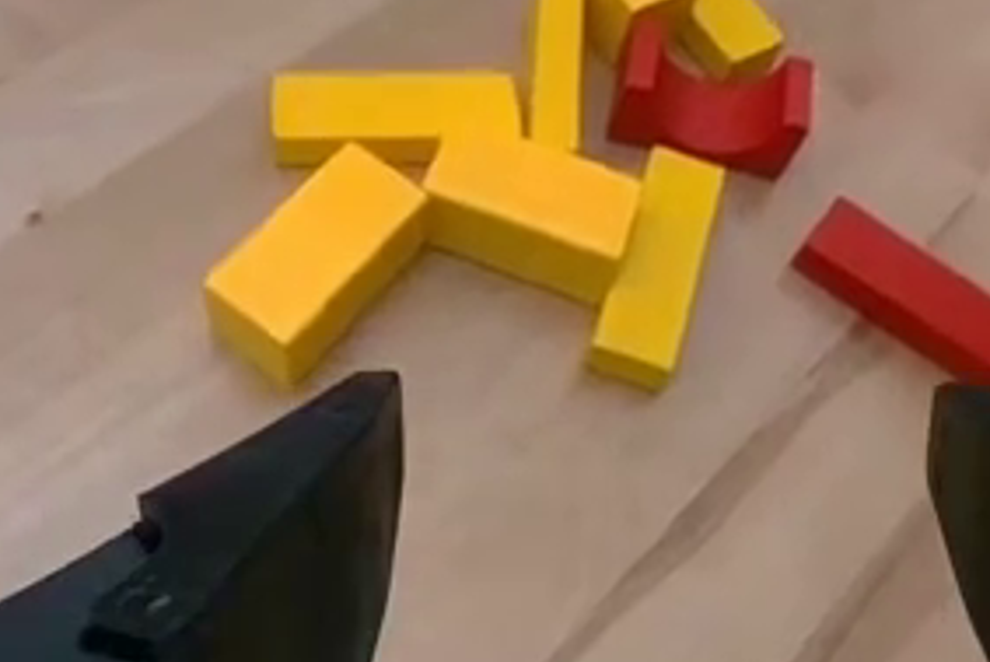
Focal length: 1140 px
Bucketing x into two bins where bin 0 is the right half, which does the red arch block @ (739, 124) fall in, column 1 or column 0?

column 0

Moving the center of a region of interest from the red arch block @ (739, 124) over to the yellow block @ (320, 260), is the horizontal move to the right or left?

left

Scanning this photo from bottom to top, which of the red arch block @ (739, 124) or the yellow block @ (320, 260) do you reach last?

the red arch block

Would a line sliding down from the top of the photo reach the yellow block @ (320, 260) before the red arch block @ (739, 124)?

no

